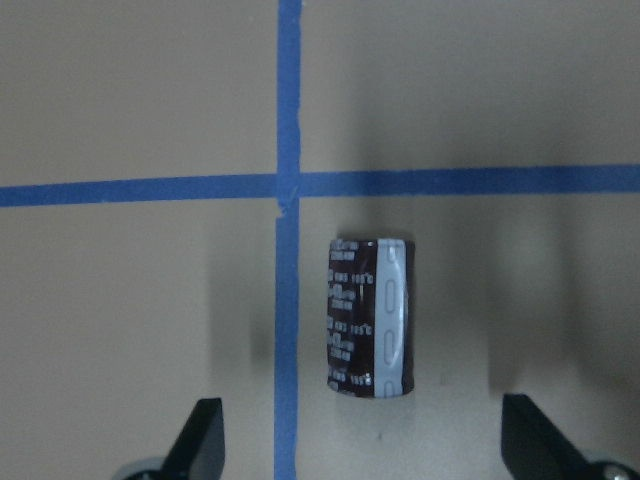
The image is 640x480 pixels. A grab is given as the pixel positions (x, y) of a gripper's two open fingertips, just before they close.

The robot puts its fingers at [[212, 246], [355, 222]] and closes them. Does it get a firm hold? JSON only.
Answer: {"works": false, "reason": "finger_hits_object"}

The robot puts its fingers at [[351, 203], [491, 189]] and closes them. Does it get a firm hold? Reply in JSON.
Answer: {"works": false, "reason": "slips"}

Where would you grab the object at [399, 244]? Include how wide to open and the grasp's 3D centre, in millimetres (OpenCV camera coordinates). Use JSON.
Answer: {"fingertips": [[307, 306], [442, 311]], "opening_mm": 50, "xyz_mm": [18, 25, 169]}

